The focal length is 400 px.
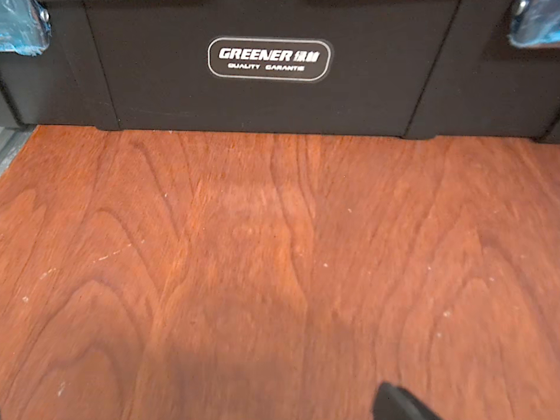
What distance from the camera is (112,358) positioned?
6.61 inches

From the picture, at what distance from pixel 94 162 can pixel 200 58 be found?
0.316 feet

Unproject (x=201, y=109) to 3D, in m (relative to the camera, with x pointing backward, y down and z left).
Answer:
(-0.225, -0.055, 0.047)

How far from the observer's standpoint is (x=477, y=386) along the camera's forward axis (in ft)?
0.590

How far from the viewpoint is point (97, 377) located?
163 millimetres

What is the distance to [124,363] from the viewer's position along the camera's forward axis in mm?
168

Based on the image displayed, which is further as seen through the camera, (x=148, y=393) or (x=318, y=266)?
(x=318, y=266)

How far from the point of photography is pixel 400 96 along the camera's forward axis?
22.1cm

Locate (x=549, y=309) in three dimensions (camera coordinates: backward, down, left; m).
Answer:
(-0.202, 0.038, -0.110)

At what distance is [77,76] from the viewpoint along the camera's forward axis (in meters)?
0.200

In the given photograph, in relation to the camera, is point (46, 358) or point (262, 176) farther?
point (262, 176)

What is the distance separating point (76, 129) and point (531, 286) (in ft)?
0.861

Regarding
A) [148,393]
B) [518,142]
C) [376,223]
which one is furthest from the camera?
[518,142]

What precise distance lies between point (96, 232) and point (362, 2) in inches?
6.61

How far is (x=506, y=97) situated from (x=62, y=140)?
25.7cm

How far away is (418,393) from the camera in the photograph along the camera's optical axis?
0.175m

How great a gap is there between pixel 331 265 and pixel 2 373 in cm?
15.9

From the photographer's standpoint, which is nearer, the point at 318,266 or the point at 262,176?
the point at 318,266

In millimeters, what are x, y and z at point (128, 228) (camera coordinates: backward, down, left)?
(-206, 10, 84)

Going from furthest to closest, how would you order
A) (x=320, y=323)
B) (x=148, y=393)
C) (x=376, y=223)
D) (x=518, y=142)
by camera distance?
(x=518, y=142) → (x=376, y=223) → (x=320, y=323) → (x=148, y=393)

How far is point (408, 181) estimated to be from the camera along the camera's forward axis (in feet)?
0.773

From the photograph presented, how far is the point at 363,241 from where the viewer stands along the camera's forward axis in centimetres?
21.2

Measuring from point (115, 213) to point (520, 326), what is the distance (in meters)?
0.194
